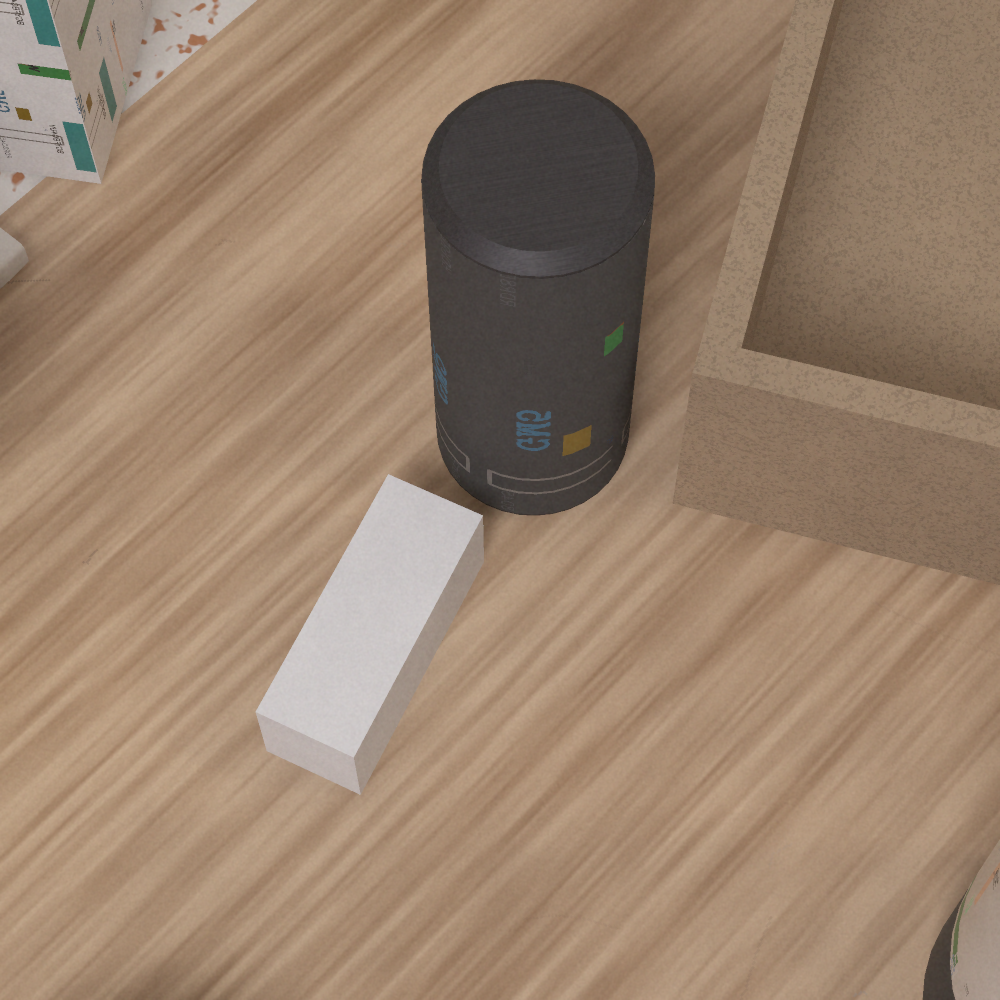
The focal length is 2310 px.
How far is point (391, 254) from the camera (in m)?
0.67
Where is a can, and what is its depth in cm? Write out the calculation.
Pixel: (535, 290)
Opposite edges: (428, 297), (643, 297)
Size in the image = 643 − 428 = 215 px
Real size ≈ 5.1 cm
Distance = focal length × real size ÷ size in the image = 2310 × 5.1 ÷ 215 = 54.8 cm
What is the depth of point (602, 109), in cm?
52.6
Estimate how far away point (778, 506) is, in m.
0.62
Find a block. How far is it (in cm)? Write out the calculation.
Pixel: (372, 634)
Opposite edges: (301, 766), (442, 498)
Size in the image = √((442 − 301)² + (766 − 498)²) = 303 px
Real size ≈ 7.8 cm
Distance = focal length × real size ÷ size in the image = 2310 × 7.8 ÷ 303 = 59.5 cm
